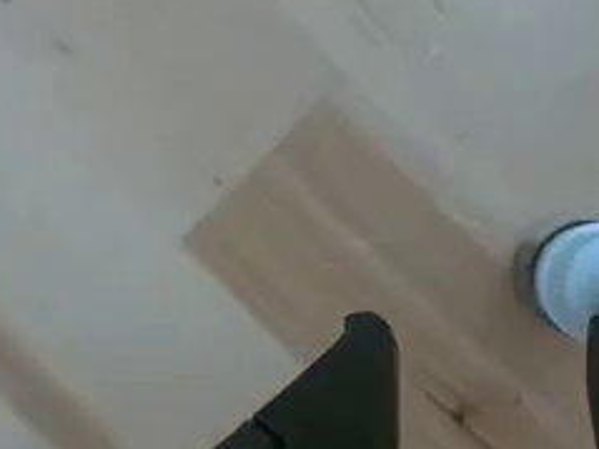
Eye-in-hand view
**distance camera the surface at [246, 380]
A rough figure will do. Don't use digits.**
One hundred fifty-four millimetres.

**Okay, the surface at [372, 415] versus the surface at [404, 211]: which one's closer to the camera?**
The surface at [372, 415].

**Estimate the distance from the camera to the surface at [48, 201]. A rough figure will do. Don't use digits.**
One hundred fifty-eight millimetres.

**Between the surface at [434, 109] and the surface at [404, 211], how far is it? A rough figure will do. Don't use digits.**
Twenty millimetres.

**So is the surface at [104, 339] further from the camera than 70 millimetres, would you say?**
Yep.

